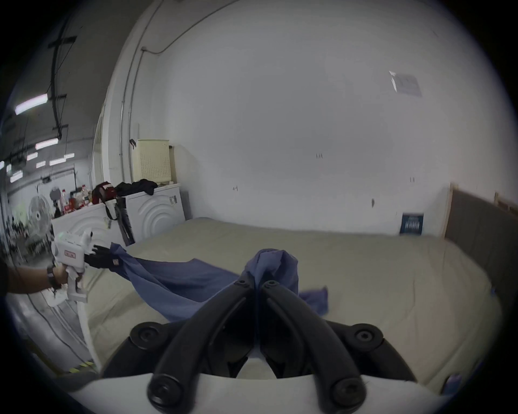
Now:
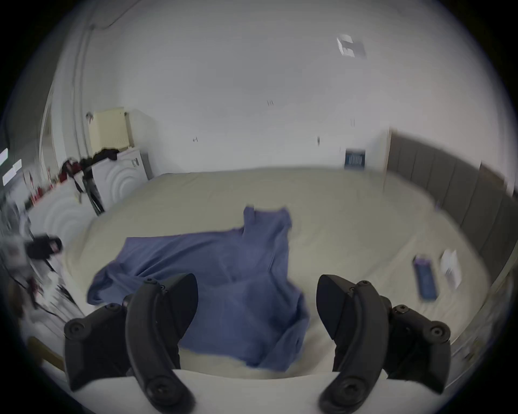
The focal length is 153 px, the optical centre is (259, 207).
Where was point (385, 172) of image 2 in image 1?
[443, 240]
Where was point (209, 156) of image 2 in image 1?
[247, 208]
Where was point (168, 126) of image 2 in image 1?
[209, 169]
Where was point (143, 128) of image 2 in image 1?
[186, 166]
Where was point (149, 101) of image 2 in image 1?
[193, 139]
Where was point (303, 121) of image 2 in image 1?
[356, 178]
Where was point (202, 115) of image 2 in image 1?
[243, 162]
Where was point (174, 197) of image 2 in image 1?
[195, 254]
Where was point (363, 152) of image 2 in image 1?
[420, 215]
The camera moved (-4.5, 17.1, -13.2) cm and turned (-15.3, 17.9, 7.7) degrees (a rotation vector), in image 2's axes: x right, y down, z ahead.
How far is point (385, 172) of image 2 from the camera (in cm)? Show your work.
In image 1: (443, 240)
Lens distortion: too large to triangulate
Depth ≈ 87.4 cm
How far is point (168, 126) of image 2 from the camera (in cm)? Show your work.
In image 1: (209, 169)
Lens distortion: too large to triangulate
Depth ≈ 108.6 cm
